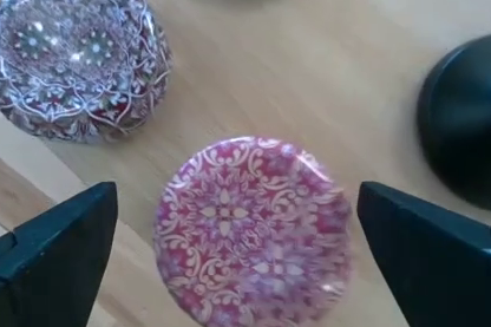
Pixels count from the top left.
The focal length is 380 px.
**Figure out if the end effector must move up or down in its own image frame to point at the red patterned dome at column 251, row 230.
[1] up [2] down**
[2] down

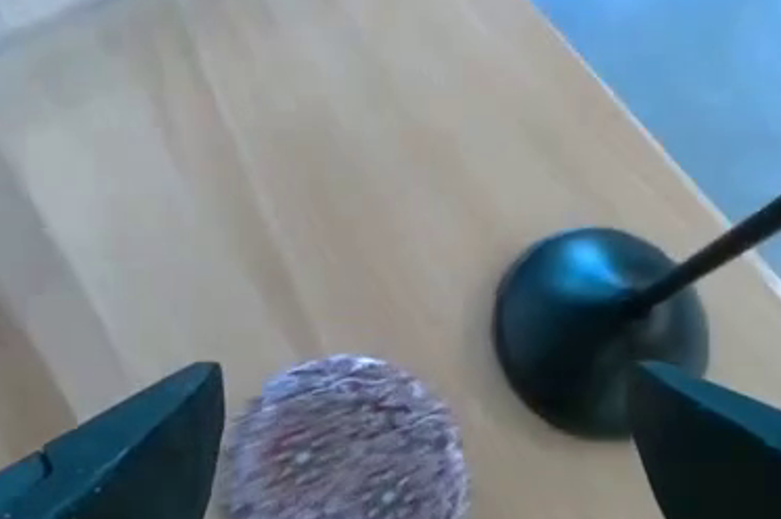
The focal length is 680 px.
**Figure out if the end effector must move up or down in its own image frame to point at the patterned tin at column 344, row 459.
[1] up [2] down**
[2] down

